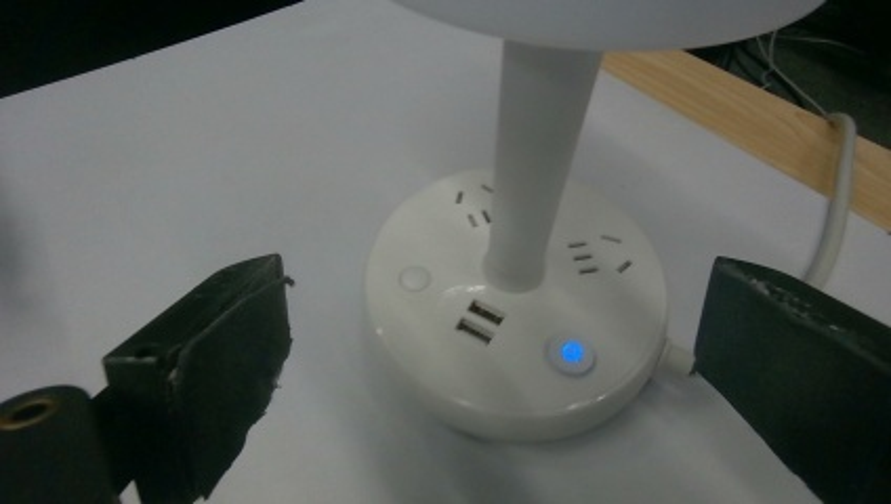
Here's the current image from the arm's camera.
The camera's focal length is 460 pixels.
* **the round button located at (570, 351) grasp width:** 0.015 m
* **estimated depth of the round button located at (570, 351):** 0.155 m
